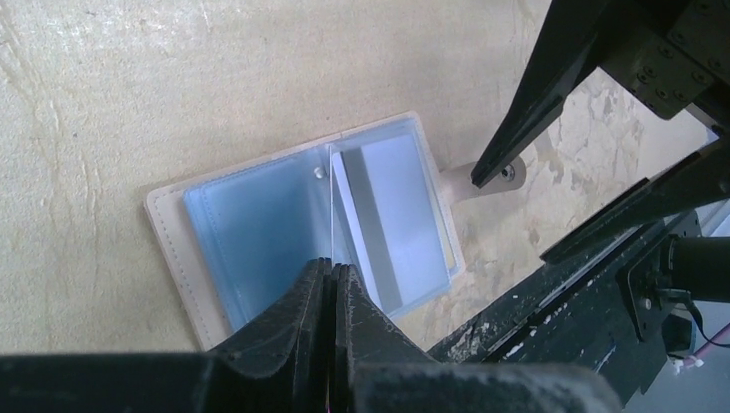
(1) From this vantage point, how far off is pixel (311, 31)? (Unit: metres)
Solution: 0.220 metres
(2) Compute the depth of pixel (514, 411) in camera coordinates. (Unit: metres)
Solution: 0.031 metres
(3) Tell me how far into the scene pixel (328, 20) sits, measured from the camera. (Unit: metres)
Solution: 0.227 metres
(4) Figure out whether pixel (376, 252) or pixel (167, 193) is nearer the camera.
Solution: Pixel (167, 193)
